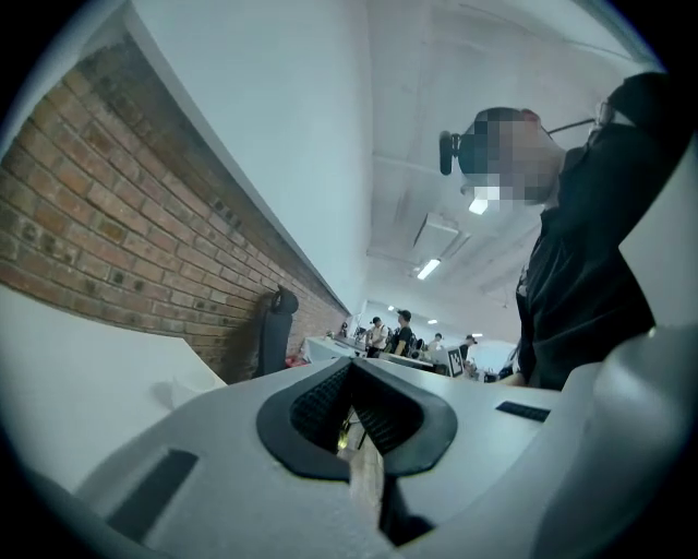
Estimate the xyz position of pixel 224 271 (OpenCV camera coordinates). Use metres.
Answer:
(-0.605, -0.042, 0.686)

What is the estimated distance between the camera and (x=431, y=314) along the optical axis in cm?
507.9

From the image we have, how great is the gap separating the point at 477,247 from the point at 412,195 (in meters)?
1.92

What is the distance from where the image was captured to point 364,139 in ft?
4.96

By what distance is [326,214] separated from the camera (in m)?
1.30

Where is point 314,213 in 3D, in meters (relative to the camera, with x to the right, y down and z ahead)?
(-0.242, -0.471, 1.103)

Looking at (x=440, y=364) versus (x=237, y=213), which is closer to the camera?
(x=440, y=364)

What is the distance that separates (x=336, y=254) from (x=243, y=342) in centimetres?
131.8

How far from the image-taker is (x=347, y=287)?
311.9cm

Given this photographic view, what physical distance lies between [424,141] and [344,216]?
146.5 centimetres

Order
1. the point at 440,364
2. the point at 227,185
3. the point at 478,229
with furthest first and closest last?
the point at 478,229
the point at 227,185
the point at 440,364

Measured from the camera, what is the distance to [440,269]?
4.37 meters

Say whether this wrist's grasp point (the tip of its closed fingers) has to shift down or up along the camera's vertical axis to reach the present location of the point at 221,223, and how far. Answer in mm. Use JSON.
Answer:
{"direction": "up", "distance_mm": 304}

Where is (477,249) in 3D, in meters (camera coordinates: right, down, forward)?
(2.854, -0.679, 3.088)

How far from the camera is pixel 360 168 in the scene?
1737 mm

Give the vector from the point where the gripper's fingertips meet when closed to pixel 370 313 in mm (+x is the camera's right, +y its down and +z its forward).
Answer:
(748, 1150, 5592)

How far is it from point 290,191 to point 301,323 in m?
1.44

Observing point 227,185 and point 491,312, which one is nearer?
point 227,185

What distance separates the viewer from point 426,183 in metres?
2.21

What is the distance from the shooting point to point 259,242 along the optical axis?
0.87 m

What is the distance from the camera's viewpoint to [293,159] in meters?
0.70

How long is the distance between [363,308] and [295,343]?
13.924 ft

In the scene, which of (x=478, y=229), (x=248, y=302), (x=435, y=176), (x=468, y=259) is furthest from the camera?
(x=468, y=259)

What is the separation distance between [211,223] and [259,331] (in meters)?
0.81

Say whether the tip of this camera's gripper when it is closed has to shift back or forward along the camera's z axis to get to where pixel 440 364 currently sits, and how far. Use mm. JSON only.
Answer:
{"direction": "forward", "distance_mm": 136}

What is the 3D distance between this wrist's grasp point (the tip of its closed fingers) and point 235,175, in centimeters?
76.9

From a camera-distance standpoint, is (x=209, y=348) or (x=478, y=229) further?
(x=478, y=229)
